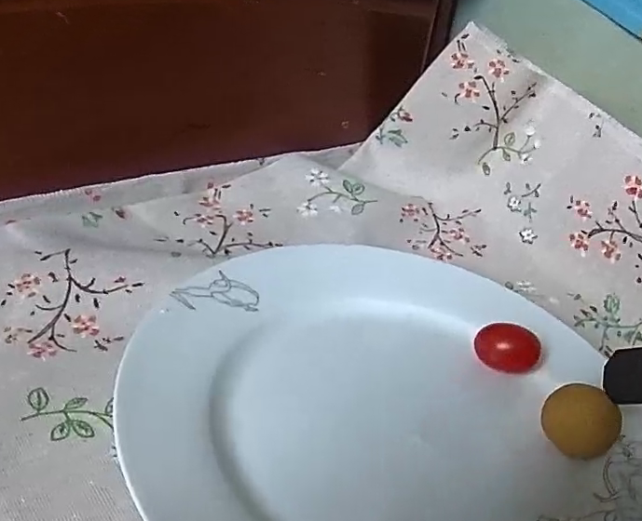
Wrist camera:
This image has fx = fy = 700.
Input: farther from camera: the point at <103, 507> or the point at <592, 323>? Reply in plain English.
Output: The point at <592, 323> is farther.
Input: Where along the depth axis is the point at <632, 19>, counting from the camera (cm)? Reply in plain English.
Output: Close to 31.0 centimetres.
Input: Less than 48 centimetres from the camera: is that where the point at <532, 359> is? Yes or no?
Output: yes
Input: How far away does the point at <108, 123> sit from the point where this was shot (cm)? Reply in plain English.
Output: It's roughly 30.5 centimetres from the lens.
